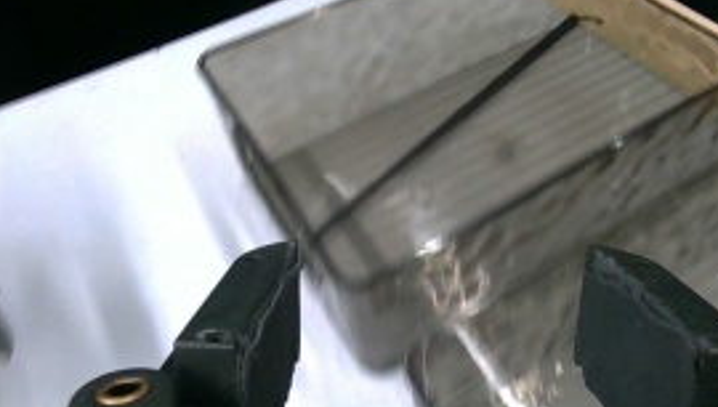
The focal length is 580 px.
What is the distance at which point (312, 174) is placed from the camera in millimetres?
328

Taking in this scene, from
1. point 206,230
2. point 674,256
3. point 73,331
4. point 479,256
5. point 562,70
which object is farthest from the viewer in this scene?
point 562,70

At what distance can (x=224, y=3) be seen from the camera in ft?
1.758

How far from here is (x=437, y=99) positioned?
13.89 inches

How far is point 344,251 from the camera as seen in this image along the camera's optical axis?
0.955 ft

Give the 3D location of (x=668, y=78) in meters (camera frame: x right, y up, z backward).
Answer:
(0.184, 0.074, -0.340)

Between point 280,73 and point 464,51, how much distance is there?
0.394ft

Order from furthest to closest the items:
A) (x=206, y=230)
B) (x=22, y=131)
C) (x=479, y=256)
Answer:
(x=22, y=131) > (x=206, y=230) > (x=479, y=256)

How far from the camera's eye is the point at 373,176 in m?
0.321

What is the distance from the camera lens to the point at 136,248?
0.312 metres

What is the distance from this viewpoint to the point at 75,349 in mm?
277

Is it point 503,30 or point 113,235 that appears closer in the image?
point 113,235

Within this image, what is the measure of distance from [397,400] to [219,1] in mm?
420

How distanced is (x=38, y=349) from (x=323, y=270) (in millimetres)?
167

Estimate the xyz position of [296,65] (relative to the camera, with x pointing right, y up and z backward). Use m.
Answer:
(-0.032, 0.072, -0.308)

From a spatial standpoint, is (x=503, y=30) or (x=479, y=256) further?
(x=503, y=30)

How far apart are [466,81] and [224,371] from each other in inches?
12.55

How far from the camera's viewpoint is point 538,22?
376 millimetres

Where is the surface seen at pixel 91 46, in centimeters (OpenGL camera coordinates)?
(-22.9, 13.4, -51.5)

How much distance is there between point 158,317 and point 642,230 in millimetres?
236

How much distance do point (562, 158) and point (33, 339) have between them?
28.5 centimetres

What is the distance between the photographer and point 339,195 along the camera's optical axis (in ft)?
1.033
